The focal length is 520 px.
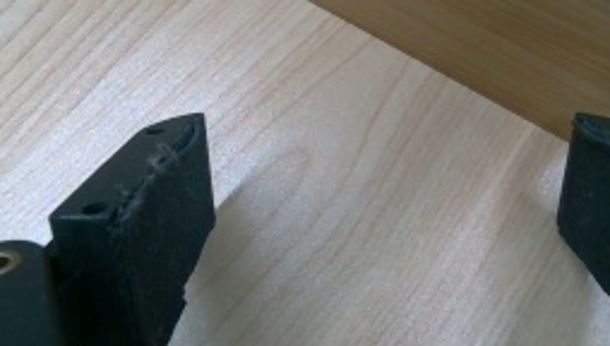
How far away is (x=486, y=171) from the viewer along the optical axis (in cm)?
10.5

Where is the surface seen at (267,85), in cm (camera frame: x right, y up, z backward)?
(-0.8, 2.0, -11.7)

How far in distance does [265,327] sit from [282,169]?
3.2cm

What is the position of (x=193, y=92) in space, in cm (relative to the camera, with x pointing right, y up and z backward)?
(-2.4, 1.8, -11.8)

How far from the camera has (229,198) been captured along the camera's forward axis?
107 mm

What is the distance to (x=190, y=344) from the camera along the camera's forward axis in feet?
0.313

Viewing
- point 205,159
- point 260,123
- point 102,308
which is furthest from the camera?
point 260,123

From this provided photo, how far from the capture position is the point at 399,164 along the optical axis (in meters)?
0.107

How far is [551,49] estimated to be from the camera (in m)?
0.090

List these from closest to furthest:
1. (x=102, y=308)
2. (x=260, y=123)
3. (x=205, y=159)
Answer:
1. (x=102, y=308)
2. (x=205, y=159)
3. (x=260, y=123)

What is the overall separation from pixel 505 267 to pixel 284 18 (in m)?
0.075

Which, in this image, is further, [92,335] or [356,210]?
[356,210]

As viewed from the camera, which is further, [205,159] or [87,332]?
[205,159]

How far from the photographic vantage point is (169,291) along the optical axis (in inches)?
3.05

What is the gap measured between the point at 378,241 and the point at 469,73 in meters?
0.041

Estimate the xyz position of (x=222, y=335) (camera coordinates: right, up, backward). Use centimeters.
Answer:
(-1.5, -2.9, -9.6)

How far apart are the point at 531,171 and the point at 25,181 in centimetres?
10.4

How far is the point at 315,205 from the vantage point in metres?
0.104

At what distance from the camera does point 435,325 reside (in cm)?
9.3

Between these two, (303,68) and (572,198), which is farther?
(303,68)

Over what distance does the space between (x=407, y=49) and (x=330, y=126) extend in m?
0.026

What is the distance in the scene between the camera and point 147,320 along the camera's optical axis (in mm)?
70
